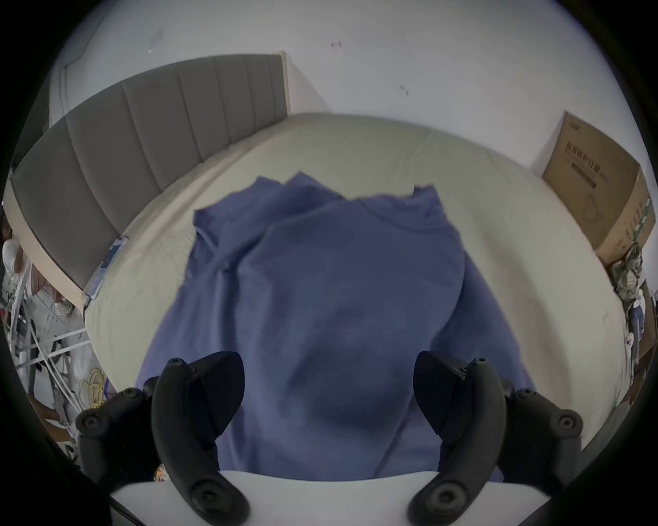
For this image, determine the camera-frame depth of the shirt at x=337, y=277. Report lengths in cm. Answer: Roughly 18.6 cm
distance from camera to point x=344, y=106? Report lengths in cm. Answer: Roughly 76.6 cm
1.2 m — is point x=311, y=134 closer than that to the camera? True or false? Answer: True
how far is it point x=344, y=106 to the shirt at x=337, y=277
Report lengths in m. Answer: Roughly 0.995 m
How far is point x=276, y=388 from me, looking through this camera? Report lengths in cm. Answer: Roughly 12.7 cm
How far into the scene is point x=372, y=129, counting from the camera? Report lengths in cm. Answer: Roughly 56.1 cm
